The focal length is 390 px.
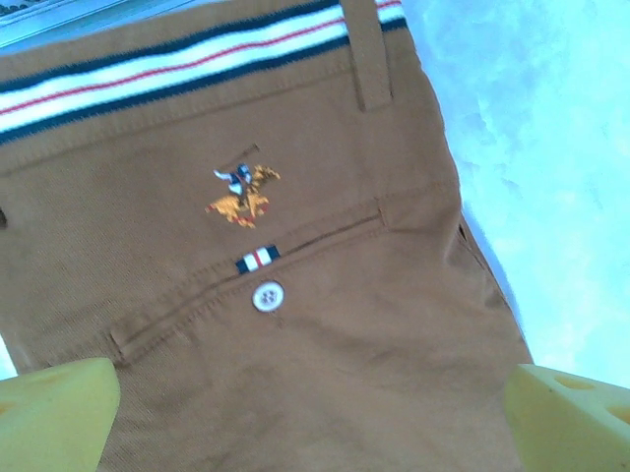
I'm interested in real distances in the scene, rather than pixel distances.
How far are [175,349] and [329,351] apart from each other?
82 mm

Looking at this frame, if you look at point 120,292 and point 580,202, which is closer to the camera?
point 120,292

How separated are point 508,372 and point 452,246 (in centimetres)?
8.9

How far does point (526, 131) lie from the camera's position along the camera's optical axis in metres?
0.241

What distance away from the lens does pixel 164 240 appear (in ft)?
0.630

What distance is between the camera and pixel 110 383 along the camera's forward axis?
0.093m

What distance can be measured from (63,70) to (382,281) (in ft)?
0.629

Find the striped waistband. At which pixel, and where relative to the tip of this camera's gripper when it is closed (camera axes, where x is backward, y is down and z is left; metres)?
[177, 64], offset (-0.095, -0.120, 0.065)

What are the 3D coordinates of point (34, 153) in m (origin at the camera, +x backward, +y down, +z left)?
(-0.177, -0.039, 0.126)

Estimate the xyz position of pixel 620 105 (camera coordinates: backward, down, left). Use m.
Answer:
(-0.256, -0.089, -0.208)

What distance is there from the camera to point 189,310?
19.7cm

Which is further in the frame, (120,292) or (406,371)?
(406,371)

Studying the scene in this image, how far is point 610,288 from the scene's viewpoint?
0.259 meters

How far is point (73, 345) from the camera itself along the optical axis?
180 mm

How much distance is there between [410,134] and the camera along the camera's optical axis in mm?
216

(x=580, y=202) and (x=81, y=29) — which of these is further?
(x=580, y=202)

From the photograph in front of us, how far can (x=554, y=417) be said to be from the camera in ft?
0.253

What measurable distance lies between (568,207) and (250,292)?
0.211 metres

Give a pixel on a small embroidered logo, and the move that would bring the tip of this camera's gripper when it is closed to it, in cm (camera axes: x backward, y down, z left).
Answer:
(241,192), offset (-10.5, -5.8, 3.5)
